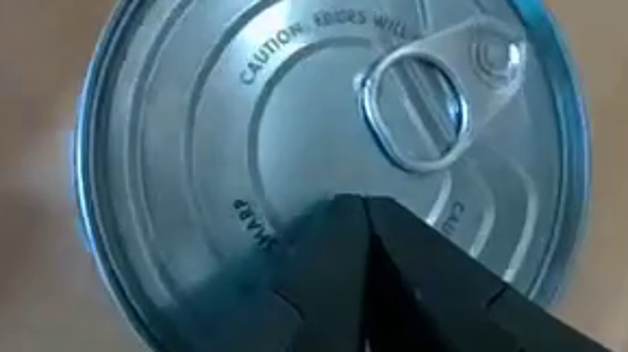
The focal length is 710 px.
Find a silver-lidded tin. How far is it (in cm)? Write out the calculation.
Location: (331, 59)
Edges: (72, 152), (571, 66)
Size in pixels = sqrt((571 - 72)^2 + (152 - 66)^2) = 506 px
Real size: about 8.9 cm
Depth = focal length * real size / size in pixels = 710 * 8.9 / 506 = 12.5 cm
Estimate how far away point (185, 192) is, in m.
0.110
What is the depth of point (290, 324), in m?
0.066
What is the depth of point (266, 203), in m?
0.112
